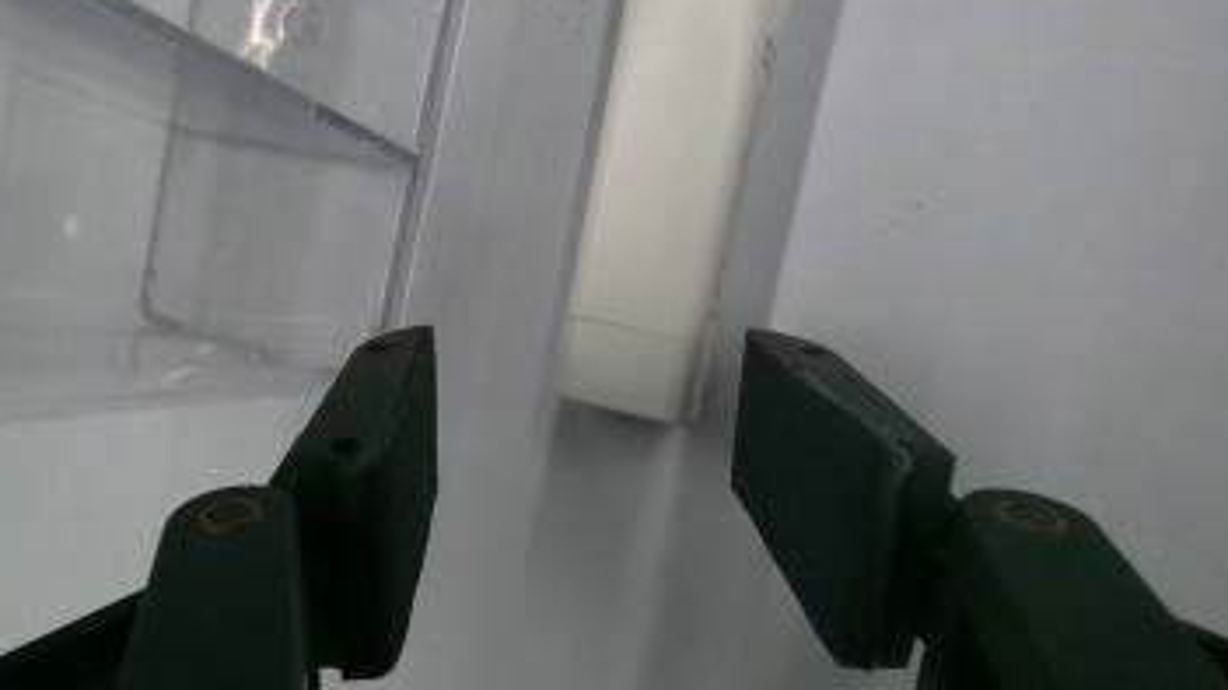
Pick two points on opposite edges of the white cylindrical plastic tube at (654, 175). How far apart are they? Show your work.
True size ≈ 2.0 cm
Edges: (596, 162), (736, 194)
Apparent size = sqrt((736 - 596)^2 + (194 - 162)^2) = 144 px
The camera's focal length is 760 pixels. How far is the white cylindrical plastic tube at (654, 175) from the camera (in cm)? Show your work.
Distance = focal length * true size / apparent size = 760 * 2.0 / 144 = 10.6 cm
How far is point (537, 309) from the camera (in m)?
0.130
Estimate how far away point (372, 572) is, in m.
0.073
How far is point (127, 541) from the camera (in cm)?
16.1
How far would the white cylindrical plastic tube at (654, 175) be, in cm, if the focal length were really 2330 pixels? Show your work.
Distance = focal length * true size / apparent size = 2330 * 2.0 / 144 = 32.4 cm
